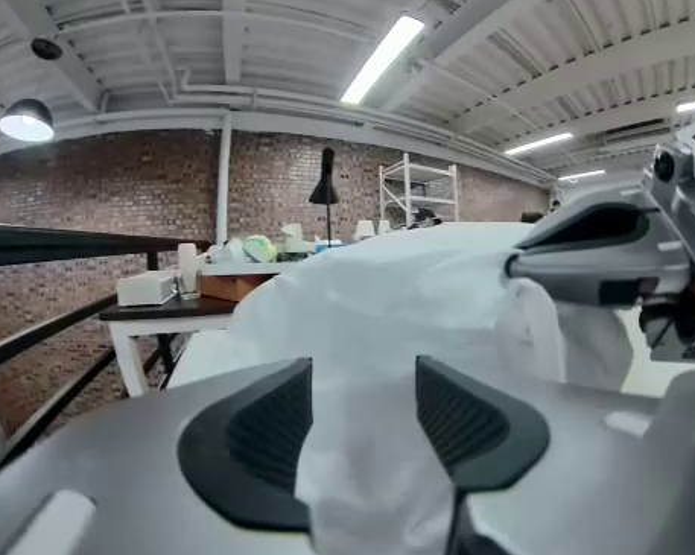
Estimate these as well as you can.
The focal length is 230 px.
Locate a strip light and estimate the distance from the camera (feet). Answer 'NOT_FOUND' if you can't see it.
Answer: [382, 60], 4.4 feet
Camera-to-point at [224, 72] range? Answer in a sentence.
Answer: The picture puts the point at [224, 72] at a depth of 6.2 feet.
